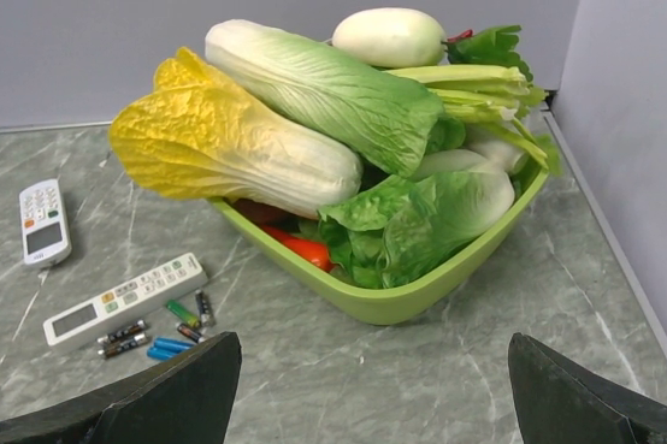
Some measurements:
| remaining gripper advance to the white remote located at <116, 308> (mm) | 185 |
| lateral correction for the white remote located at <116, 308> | left |
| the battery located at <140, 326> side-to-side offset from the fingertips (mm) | left 232 |
